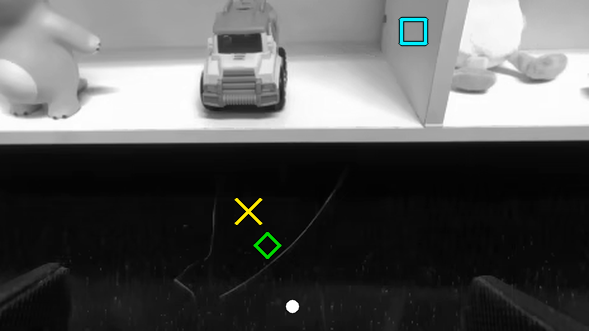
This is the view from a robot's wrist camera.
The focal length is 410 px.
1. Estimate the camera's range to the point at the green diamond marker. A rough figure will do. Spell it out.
thirty-three centimetres
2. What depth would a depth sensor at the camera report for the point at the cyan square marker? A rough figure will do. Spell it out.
thirty-three centimetres
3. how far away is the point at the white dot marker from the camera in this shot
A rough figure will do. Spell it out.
twenty-eight centimetres
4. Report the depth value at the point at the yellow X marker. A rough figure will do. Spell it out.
thirty-six centimetres
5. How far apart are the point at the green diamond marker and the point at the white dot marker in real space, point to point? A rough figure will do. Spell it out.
six centimetres
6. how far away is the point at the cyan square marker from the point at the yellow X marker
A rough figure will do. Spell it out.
twenty centimetres
